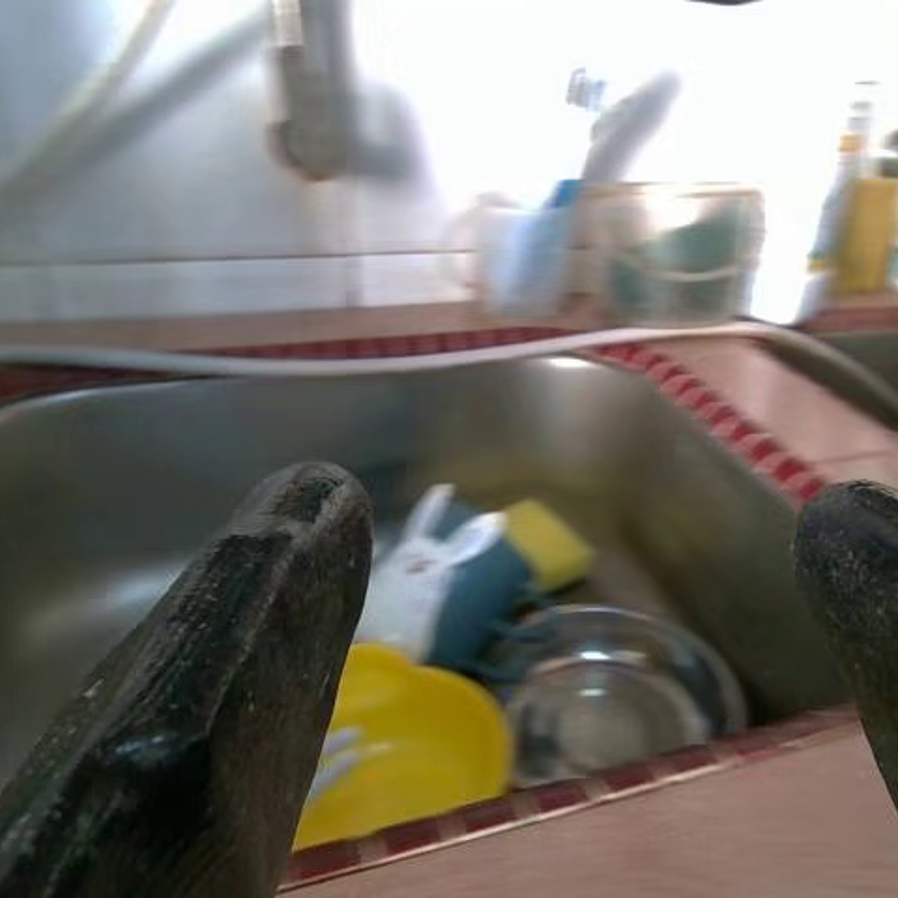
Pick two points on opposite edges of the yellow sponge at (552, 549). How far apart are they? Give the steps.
Real size ~ 6.7 cm
Opposite edges: (524, 502), (572, 582)
Apparent size = sqrt((572 - 524)**2 + (582 - 502)**2) = 93 px
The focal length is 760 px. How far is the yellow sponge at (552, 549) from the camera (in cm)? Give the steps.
Depth = focal length * real size / apparent size = 760 * 6.7 / 93 = 54.8 cm
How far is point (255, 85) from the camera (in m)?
0.451
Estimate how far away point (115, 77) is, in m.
0.424
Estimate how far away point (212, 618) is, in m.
0.065
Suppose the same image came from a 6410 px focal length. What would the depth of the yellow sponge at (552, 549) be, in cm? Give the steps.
Depth = focal length * real size / apparent size = 6410 * 6.7 / 93 = 461.8 cm
